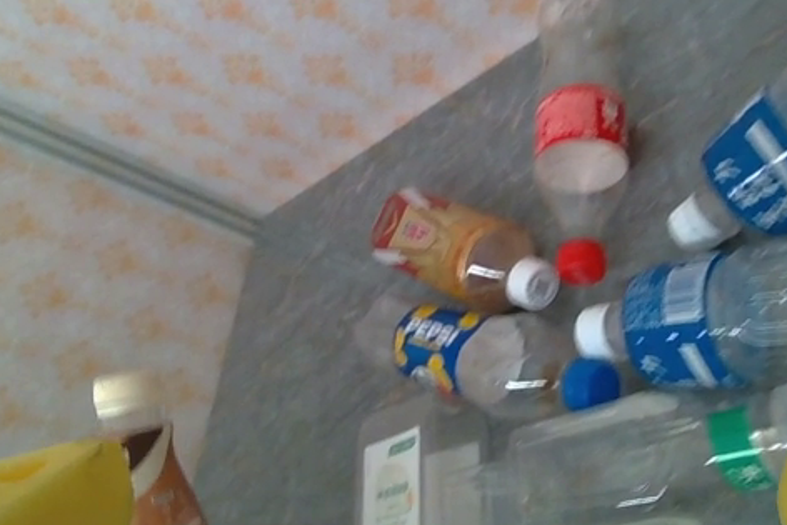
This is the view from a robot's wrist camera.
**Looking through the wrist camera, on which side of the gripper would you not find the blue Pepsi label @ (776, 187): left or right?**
left

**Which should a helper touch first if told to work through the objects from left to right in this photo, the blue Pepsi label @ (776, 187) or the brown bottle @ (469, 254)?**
the brown bottle

